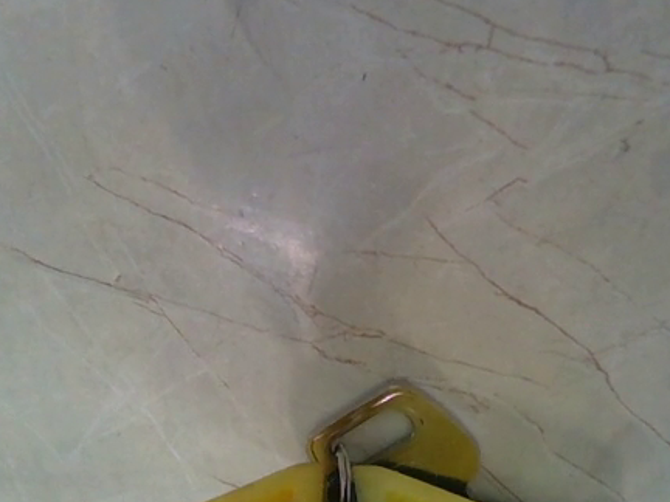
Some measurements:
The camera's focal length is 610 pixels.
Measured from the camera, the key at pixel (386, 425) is 92mm away.
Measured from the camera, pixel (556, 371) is 81mm away.
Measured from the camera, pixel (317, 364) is 92mm away.
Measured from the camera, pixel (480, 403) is 86mm away.
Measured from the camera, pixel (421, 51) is 72mm away.
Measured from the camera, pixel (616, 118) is 68mm away.
